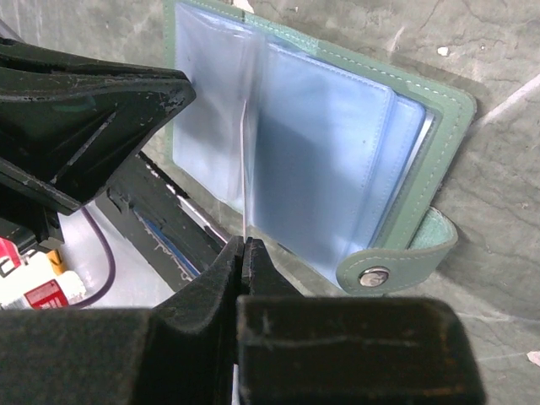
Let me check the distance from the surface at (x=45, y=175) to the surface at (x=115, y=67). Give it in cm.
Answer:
Approx. 5.7 cm
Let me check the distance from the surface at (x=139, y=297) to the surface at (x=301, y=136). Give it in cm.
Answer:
Approx. 35.8 cm
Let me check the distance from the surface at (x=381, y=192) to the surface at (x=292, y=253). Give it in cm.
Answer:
Approx. 7.9 cm
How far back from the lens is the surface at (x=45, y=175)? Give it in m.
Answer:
Approx. 0.155 m
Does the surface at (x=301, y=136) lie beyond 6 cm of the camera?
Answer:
Yes
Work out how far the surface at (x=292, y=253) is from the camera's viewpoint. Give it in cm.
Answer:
Approx. 20.0 cm
